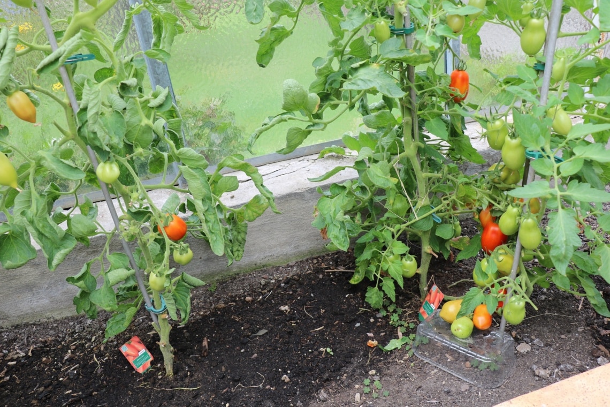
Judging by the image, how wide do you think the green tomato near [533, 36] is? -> Around 4 cm across.
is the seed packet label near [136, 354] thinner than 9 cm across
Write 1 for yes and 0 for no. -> 1
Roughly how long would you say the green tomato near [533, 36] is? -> 6 cm, roughly.
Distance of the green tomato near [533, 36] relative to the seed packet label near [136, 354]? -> My estimate is 99 cm.
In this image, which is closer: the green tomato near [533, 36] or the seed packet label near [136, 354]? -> Looks like the green tomato.
